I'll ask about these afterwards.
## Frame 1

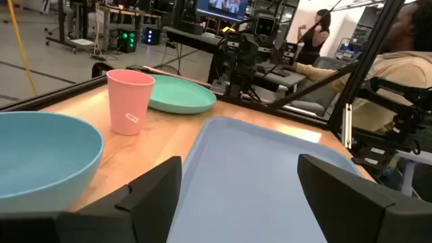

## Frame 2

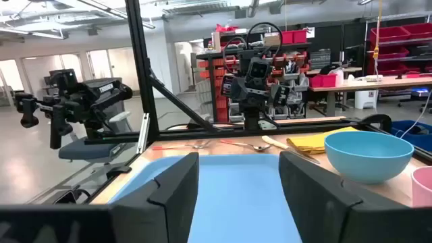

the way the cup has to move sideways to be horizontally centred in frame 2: left.
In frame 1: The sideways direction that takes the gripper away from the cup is right.
